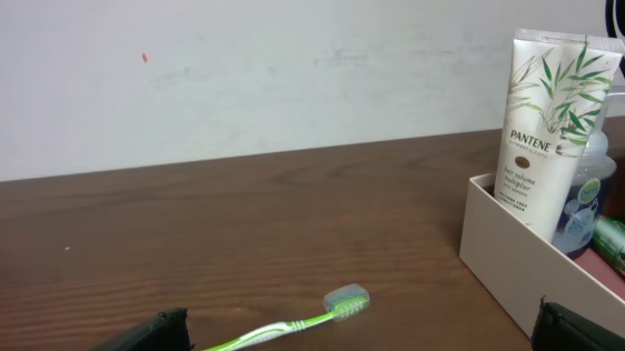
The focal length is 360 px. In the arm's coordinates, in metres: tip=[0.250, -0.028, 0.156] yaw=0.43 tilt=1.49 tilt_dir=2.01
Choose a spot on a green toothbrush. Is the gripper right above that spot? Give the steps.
Green toothbrush: at (347, 300)
Where the gripper would land: below the image
Gap right in the image ~ -0.010 m
Gap up in the image ~ 0.161 m
Image right, in the arm's axes = (cos(yaw), sin(yaw)) = (cos(0.43), sin(0.43)) = (0.909, 0.417)
Image up, in the arm's axes = (-sin(yaw), cos(yaw)) = (-0.417, 0.909)
Move = gap right * image right + gap up * image up = -0.010 * (0.909, 0.417) + 0.161 * (-0.417, 0.909) = (-0.076, 0.142) m
Goal = tip + move = (0.250, -0.028) + (-0.076, 0.142) = (0.174, 0.114) m
Distance to move = sqrt((-0.076)**2 + 0.142**2) = 0.161 m
Lined up (within 0.02 m)? 0.161 >= 0.02, so no
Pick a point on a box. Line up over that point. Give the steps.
Box: at (525, 272)
Where the gripper would land: below the image
Gap right in the image ~ 0.124 m
Gap up in the image ~ 0.137 m
Image right, in the arm's axes = (cos(yaw), sin(yaw)) = (cos(0.43), sin(0.43)) = (0.909, 0.417)
Image up, in the arm's axes = (-sin(yaw), cos(yaw)) = (-0.417, 0.909)
Move = gap right * image right + gap up * image up = 0.124 * (0.909, 0.417) + 0.137 * (-0.417, 0.909) = (0.056, 0.176) m
Goal = tip + move = (0.250, -0.028) + (0.056, 0.176) = (0.306, 0.148) m
Distance to move = sqrt(0.056**2 + 0.176**2) = 0.185 m
Already lined up (within 0.02 m)? 0.185 >= 0.02, so no
